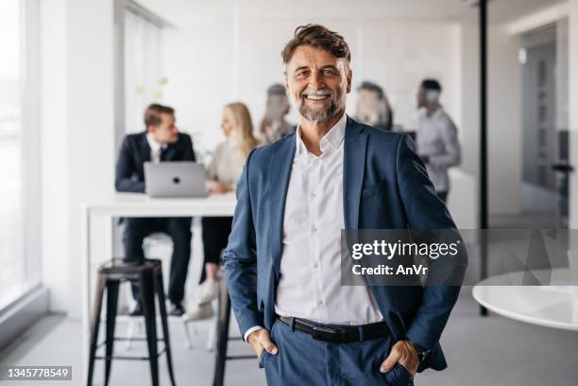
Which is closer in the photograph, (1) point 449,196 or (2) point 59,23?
(2) point 59,23

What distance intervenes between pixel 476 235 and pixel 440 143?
2.97 meters

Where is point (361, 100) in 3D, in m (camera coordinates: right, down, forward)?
(0.57, -0.72, 5.65)

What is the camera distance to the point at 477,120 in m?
5.93

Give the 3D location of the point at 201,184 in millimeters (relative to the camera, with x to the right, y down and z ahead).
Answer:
(-444, -41, 3666)

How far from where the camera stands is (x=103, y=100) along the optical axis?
14.4 feet

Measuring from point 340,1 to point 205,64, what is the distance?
1.03 meters

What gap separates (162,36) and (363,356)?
3.39m

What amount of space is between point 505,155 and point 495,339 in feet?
12.1

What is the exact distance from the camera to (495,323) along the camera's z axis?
177 inches

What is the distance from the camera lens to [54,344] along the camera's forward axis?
4121 millimetres

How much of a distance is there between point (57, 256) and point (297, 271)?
3437 mm

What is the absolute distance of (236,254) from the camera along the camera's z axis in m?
1.97

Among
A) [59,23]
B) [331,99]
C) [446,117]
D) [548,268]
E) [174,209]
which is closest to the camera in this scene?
[331,99]

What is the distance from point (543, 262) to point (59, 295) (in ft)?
11.2

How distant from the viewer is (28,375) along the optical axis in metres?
3.22

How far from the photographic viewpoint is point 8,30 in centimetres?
429

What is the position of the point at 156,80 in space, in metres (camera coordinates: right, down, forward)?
(-0.87, -0.73, 4.72)

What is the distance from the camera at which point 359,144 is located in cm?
178

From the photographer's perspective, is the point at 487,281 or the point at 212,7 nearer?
the point at 487,281

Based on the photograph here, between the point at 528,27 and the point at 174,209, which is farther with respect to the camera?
the point at 528,27

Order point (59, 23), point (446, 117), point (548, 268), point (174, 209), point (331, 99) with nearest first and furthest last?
point (331, 99)
point (548, 268)
point (174, 209)
point (59, 23)
point (446, 117)

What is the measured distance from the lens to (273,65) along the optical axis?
201 inches
